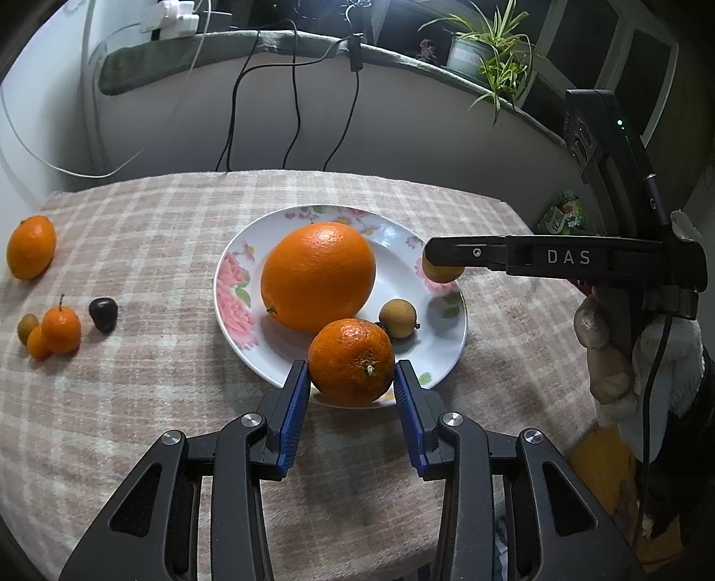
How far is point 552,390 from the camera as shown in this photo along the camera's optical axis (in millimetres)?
201

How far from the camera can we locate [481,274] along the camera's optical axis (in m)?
0.280

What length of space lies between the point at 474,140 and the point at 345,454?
603 millimetres

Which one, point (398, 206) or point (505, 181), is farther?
point (505, 181)

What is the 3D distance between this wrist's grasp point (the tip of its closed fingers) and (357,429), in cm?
5.1

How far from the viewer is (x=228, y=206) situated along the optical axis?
259 mm

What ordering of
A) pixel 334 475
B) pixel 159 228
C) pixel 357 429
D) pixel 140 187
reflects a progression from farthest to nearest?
pixel 140 187 > pixel 159 228 > pixel 357 429 > pixel 334 475

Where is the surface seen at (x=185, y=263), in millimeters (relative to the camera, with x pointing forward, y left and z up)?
(201, 141, 29)

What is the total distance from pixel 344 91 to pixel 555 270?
43.9 centimetres

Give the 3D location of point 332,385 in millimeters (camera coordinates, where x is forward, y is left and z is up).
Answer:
(107, 8, -36)

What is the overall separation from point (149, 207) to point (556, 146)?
0.867 metres

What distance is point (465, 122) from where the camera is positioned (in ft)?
1.447

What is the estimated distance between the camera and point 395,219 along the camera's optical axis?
1.020 feet

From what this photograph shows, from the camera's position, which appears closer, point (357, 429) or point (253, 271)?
point (357, 429)

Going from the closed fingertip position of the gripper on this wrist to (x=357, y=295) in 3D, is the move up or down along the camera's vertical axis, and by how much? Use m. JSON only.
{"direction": "up", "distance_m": 0.036}

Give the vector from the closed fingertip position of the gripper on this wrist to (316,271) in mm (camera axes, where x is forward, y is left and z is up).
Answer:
(14, 19, 48)

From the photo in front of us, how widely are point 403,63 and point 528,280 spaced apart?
1.309ft

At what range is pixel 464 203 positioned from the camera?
0.398 meters

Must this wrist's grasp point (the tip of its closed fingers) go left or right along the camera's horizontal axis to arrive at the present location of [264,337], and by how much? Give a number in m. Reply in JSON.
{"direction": "left", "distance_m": 0.052}

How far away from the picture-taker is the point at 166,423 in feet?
0.403

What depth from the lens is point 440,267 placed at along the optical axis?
0.174 meters

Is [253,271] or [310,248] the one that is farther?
[253,271]

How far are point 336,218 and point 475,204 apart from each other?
28.9 centimetres

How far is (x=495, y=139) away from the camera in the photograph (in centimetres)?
47.9

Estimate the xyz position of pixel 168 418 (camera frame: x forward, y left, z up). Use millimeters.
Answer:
(125, 109, -72)

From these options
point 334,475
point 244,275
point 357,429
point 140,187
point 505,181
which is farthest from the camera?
point 505,181

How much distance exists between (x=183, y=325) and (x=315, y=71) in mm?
415
